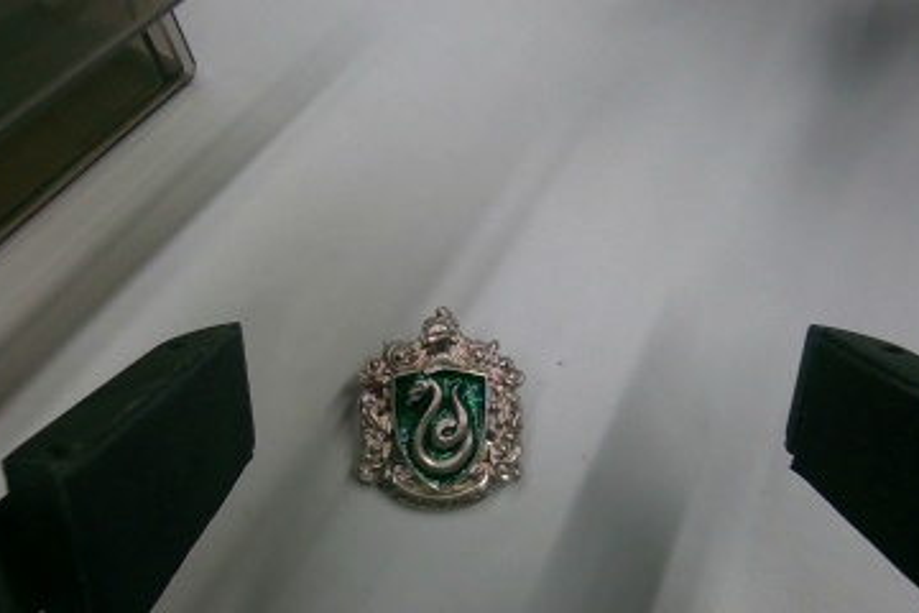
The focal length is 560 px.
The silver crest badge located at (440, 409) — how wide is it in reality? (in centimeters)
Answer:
About 3.3 centimeters.
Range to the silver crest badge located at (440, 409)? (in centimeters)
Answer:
About 11.2 centimeters.
